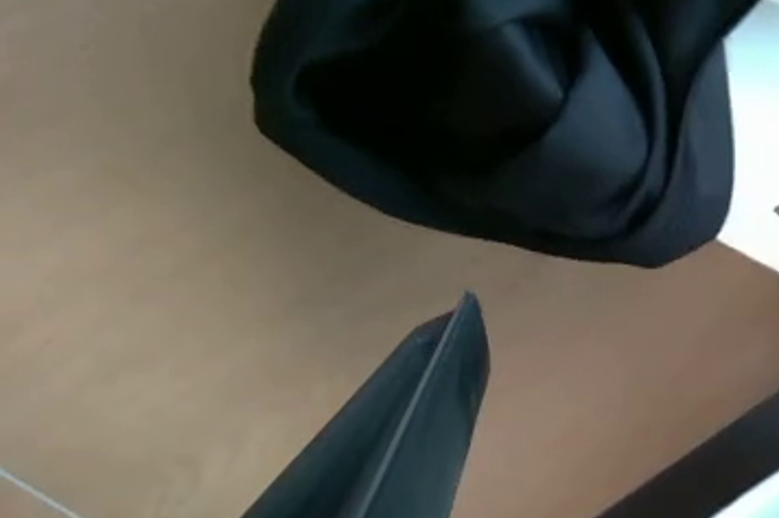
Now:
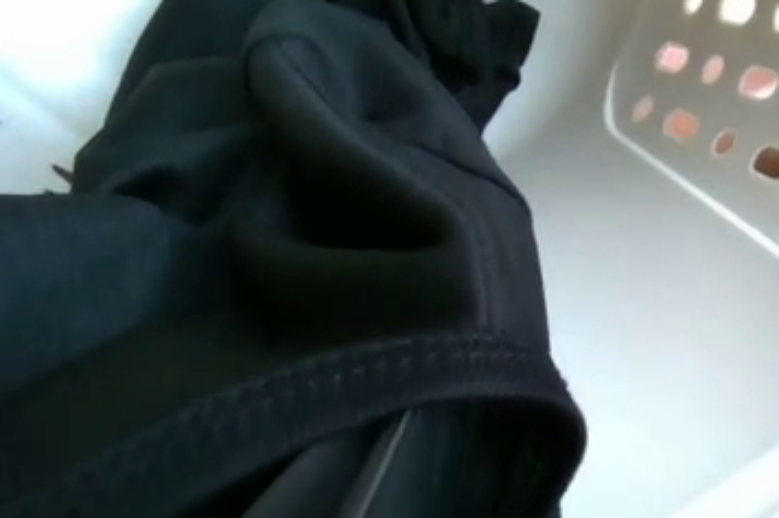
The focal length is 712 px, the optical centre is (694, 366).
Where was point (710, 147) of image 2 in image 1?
out of view
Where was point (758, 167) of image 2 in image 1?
out of view
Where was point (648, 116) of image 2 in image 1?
out of view
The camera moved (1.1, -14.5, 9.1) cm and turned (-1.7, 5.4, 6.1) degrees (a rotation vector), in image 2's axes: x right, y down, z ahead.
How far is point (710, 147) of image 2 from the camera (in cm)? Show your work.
Match in image 1: out of view, so can't triangulate
Estimated depth ≈ 33.7 cm
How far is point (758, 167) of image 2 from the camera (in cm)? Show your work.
Match in image 1: out of view, so can't triangulate
Estimated depth ≈ 32.1 cm
